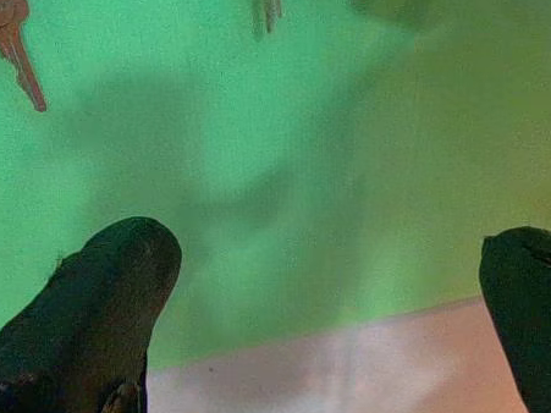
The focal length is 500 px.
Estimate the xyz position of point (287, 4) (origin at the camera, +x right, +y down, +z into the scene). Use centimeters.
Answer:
(0.5, -8.7, 21.5)

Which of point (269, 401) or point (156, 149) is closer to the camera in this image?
point (156, 149)

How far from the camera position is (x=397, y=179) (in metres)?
0.291

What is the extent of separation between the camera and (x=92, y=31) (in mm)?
202

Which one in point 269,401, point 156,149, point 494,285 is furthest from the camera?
point 269,401

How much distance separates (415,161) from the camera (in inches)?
11.26

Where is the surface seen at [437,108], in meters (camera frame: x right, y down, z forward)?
(0.087, -0.053, 0.266)

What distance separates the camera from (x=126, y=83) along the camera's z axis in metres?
0.219

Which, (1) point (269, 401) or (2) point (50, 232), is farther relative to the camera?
(1) point (269, 401)

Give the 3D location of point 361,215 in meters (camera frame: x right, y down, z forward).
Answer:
(0.052, 0.006, 0.301)

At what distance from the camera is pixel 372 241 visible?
318mm

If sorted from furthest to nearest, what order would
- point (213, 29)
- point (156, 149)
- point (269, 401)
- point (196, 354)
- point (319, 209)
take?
point (269, 401) > point (196, 354) > point (319, 209) > point (156, 149) > point (213, 29)

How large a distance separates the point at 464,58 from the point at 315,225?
0.399 feet

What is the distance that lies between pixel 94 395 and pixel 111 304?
0.013m

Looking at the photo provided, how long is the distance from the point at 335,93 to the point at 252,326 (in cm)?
17.3

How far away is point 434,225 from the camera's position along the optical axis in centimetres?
32.3

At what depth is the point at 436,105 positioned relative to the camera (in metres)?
0.265

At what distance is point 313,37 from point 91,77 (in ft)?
0.325

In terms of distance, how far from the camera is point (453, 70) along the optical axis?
0.831 ft

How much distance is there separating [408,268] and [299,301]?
0.259ft

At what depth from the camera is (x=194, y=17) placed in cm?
20.9

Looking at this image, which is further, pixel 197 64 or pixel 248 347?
pixel 248 347

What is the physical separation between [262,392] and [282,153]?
0.725 feet
